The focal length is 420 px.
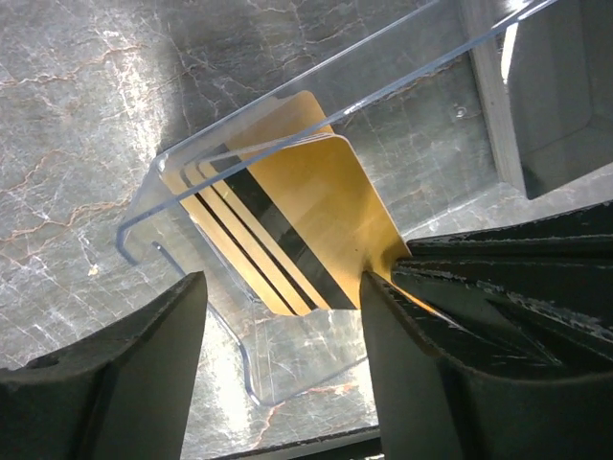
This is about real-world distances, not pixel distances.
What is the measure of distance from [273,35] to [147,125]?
0.197ft

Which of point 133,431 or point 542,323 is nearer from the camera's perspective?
point 133,431

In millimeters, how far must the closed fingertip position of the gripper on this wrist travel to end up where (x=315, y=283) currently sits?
25

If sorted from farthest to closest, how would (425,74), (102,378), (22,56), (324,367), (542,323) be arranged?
(324,367) → (425,74) → (22,56) → (542,323) → (102,378)

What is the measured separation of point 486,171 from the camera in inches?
7.90

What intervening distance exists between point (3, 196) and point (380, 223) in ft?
0.508

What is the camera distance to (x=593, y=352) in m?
0.094

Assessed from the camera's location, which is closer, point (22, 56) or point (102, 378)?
point (102, 378)

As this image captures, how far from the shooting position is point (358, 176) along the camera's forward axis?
0.150m

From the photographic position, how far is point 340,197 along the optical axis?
0.152 m

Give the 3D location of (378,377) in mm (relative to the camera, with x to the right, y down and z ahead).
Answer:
(21, 42, 119)

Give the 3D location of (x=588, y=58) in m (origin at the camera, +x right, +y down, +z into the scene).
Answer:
(0.121, -0.073, 0.182)

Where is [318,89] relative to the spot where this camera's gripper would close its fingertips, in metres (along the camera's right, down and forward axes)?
(0.013, -0.074, 0.013)

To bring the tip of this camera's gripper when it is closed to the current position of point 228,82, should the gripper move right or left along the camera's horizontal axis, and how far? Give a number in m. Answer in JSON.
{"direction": "left", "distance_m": 0.022}

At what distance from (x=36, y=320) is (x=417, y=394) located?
0.193 m

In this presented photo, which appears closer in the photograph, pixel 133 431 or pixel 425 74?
pixel 133 431

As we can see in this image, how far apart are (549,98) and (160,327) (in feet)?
0.618

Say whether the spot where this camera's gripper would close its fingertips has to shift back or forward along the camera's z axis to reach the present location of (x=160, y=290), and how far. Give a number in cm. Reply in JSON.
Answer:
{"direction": "forward", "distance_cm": 5.4}

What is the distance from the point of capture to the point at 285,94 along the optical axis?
157mm

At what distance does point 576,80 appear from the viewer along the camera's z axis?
0.186 meters

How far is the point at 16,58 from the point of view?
144 mm

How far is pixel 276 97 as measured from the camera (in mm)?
157

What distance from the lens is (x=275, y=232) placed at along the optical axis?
0.159 m

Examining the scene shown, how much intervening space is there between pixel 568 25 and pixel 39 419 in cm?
21.6

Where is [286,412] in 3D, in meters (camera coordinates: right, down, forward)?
(-0.013, 0.116, 0.262)

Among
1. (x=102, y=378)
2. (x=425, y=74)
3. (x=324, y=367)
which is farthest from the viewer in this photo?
(x=324, y=367)

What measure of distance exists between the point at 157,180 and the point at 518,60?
0.157 meters
